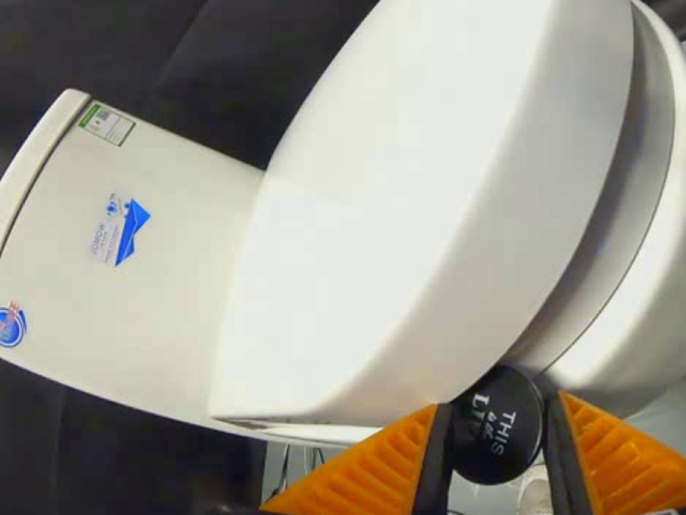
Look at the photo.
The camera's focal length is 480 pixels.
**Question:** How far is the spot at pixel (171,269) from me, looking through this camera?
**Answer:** 0.486m

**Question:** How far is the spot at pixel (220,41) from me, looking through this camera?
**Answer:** 0.695m

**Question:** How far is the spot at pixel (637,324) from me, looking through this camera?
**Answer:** 0.112m

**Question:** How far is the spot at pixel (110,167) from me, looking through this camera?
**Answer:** 0.497m

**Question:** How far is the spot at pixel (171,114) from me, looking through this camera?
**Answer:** 0.873m

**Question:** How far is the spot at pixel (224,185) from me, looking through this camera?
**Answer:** 0.534m

